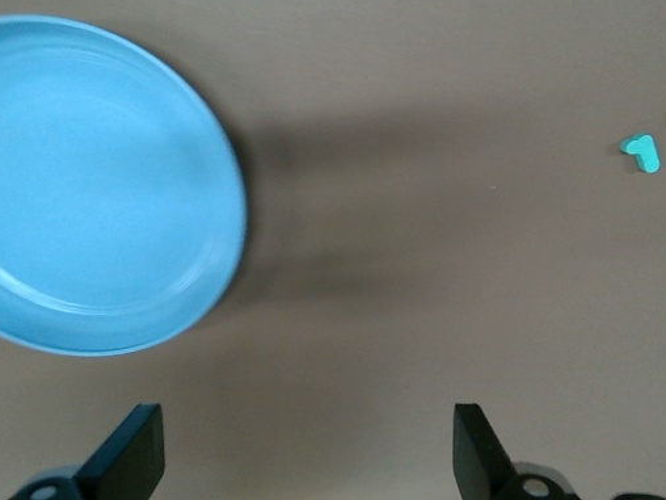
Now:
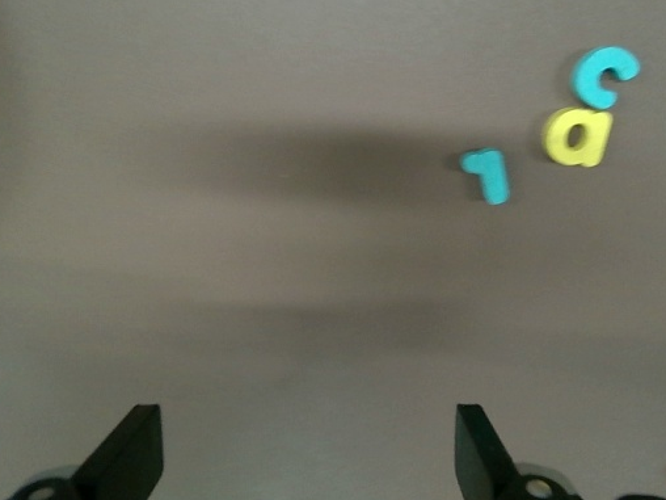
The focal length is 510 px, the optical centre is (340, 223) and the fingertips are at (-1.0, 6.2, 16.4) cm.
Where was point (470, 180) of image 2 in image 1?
[631, 158]
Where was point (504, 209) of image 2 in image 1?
[658, 174]
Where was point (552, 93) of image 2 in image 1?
out of view
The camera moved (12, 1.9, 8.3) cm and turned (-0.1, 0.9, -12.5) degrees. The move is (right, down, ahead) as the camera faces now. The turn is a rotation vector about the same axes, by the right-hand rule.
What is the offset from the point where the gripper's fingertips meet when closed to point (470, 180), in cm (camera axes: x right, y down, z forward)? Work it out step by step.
Match in image 1: (631, 158)
Lens distortion: small
Corrected for the turn = (631, 158) rotated by (0.1, -0.9, 12.5) degrees = (628, 221)
Shift in x = 628 − 470 = 158 px
Pixels from centre = 628 − 340 = 288 px
Depth = (focal length × move right − pixels from centre × move ahead) ÷ shift = (510 × 12 − 288 × 8.3) ÷ 158 = (6120 − 2390.4) ÷ 158 = 3729.6 ÷ 158 = 23.6 cm
Right of the camera = (x − centre x) × depth ÷ focal length = (470 − 340) × 23.6 ÷ 510 = 6.0 cm
Down from the camera = (y − centre y) × depth ÷ focal length = (180 − 223) × 23.6 ÷ 510 = -2.0 cm
Offset = (right, down, depth) − fingertips = (6.0, -2.0, 23.6) − (-1.0, 6.2, 16.4) = (7.0, -8.2, 7.2) cm
Between the fingers? no
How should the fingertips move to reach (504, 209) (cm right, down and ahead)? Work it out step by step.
Match in image 1: (658, 174)
Lens distortion: small
Corrected for the turn = (658, 174) rotated by (0.1, -0.9, 12.5) degrees = (650, 242)
Shift in x = 650 − 504 = 146 px
Pixels from centre = 650 − 340 = 310 px
Depth = (focal length × move right − pixels from centre × move ahead) ÷ shift = (510 × 12 − 310 × 8.3) ÷ 146 = (6120 − 2573) ÷ 146 = 3547 ÷ 146 = 24.3 cm
Right of the camera = (x − centre x) × depth ÷ focal length = (504 − 340) × 24.3 ÷ 510 = 7.8 cm
Down from the camera = (y − centre y) × depth ÷ focal length = (209 − 223) × 24.3 ÷ 510 = -0.7 cm
Offset = (right, down, depth) − fingertips = (7.8, -0.7, 24.3) − (-1.0, 6.2, 16.4) = (8.8, -6.9, 7.9) cm
Between the fingers? no
